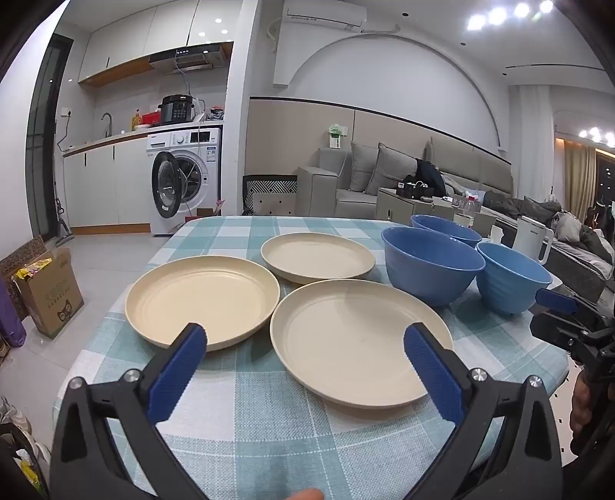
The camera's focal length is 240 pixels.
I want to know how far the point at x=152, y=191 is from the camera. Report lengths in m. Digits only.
1.48

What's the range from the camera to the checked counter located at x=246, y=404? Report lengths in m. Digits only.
0.16

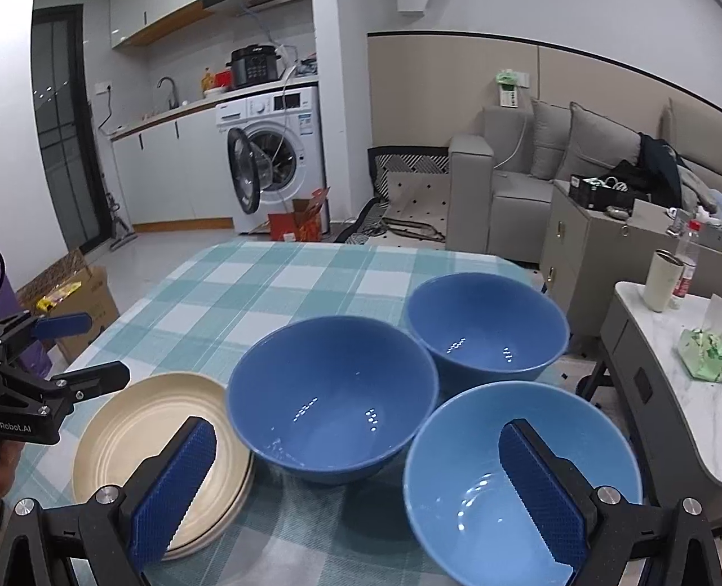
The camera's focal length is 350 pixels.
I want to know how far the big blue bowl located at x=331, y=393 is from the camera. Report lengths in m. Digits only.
0.33

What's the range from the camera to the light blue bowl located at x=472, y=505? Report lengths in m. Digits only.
0.22

